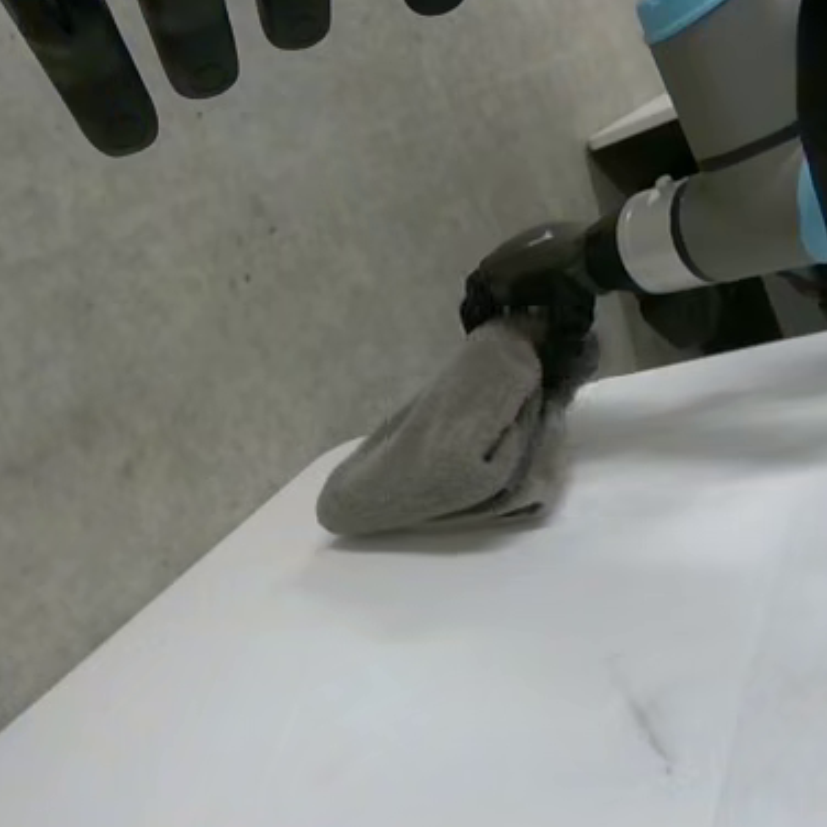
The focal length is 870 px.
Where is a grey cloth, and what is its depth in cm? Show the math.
Position in the image: (469, 456)
Edges: (401, 529), (593, 334)
Size in pixels = sqrt((593 - 401)**2 + (529 - 334)**2) = 274 px
Physical size ~ 19.1 cm
Depth = focal length * physical size / size in pixels = 870 * 19.1 / 274 = 60.6 cm
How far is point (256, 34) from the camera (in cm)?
100.7
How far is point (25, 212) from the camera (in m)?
0.731
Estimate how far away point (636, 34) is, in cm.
215.1
